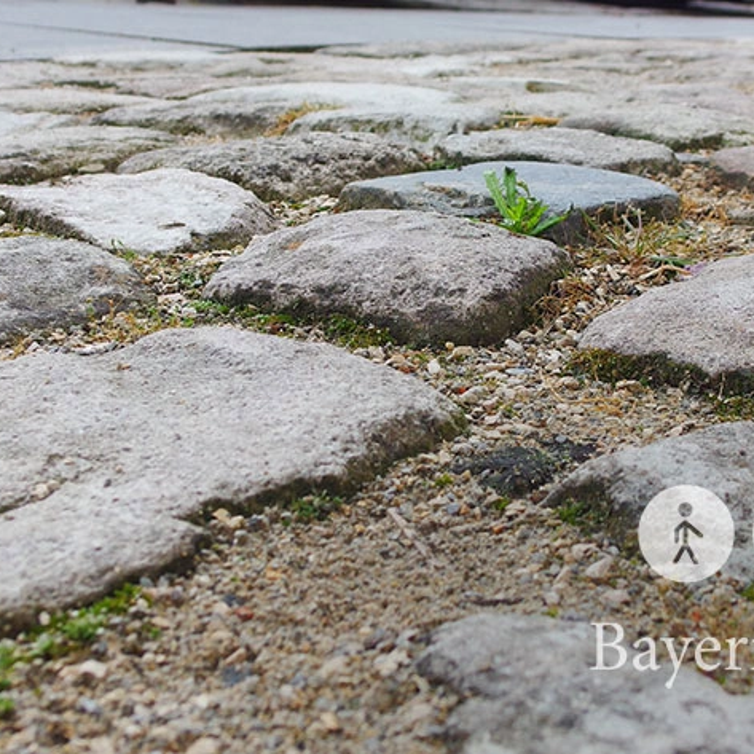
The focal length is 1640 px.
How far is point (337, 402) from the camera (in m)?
0.485
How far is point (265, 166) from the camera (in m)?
0.724
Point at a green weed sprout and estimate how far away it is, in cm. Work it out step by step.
Pixel: (520, 204)
Edge pixels: (486, 174), (547, 230)
Size in pixels = √((547 - 486)² + (230 - 174)²) = 83 px
Real size ≈ 3.2 cm
Distance = focal length · real size / size in pixels = 1640 · 3.2 / 83 = 63.2 cm
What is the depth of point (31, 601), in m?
0.405
